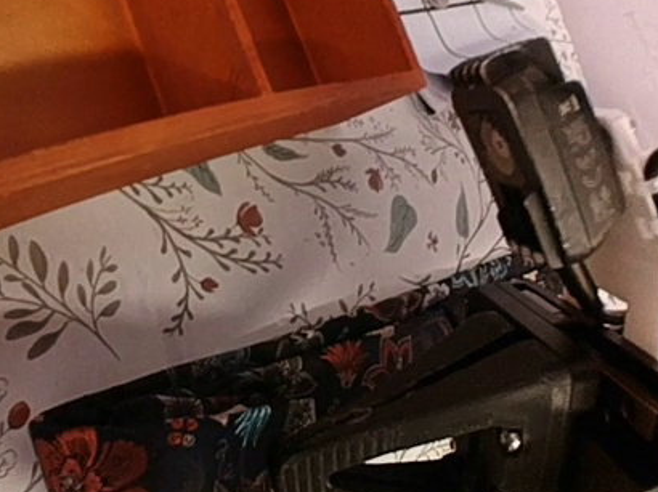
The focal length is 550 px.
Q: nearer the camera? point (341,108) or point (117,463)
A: point (117,463)
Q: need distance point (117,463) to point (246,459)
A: 1.3 in
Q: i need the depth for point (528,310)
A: 6.3 in
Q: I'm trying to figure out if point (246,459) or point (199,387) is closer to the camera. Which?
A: point (246,459)
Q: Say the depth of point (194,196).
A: 7.1 in
